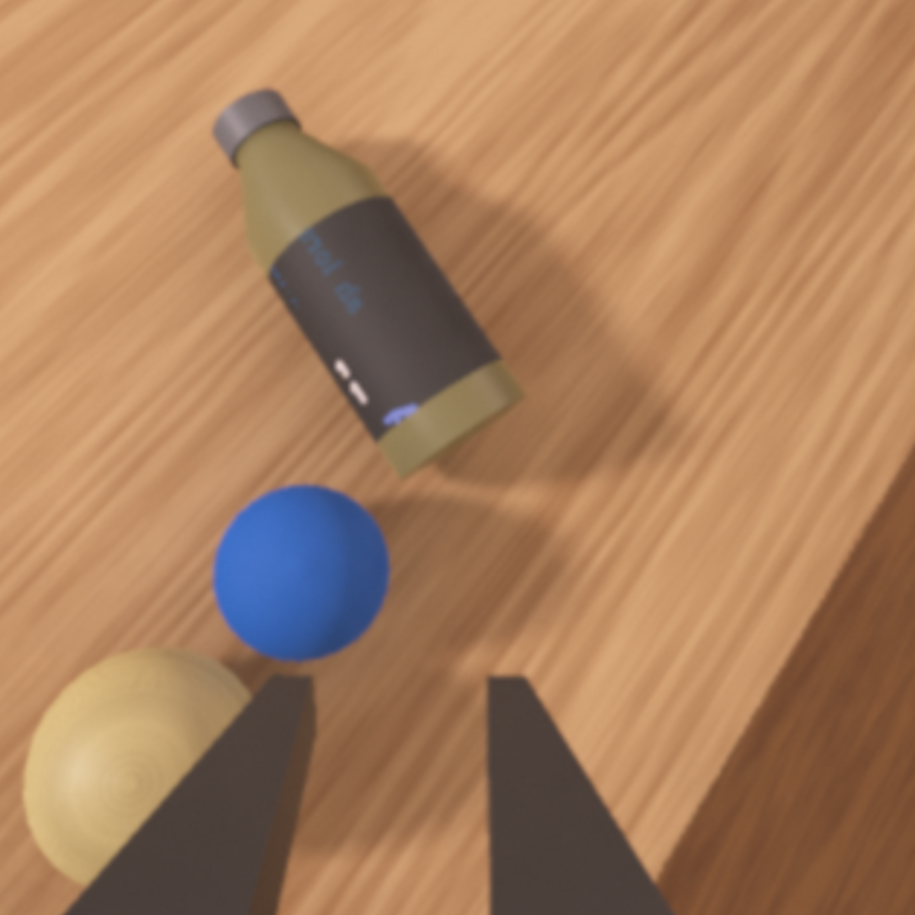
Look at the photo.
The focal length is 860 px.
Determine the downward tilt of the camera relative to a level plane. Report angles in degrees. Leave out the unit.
76
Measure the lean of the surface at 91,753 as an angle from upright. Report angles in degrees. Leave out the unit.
66
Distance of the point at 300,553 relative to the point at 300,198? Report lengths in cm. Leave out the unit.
12
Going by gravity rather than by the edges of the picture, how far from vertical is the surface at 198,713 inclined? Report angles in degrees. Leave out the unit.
47
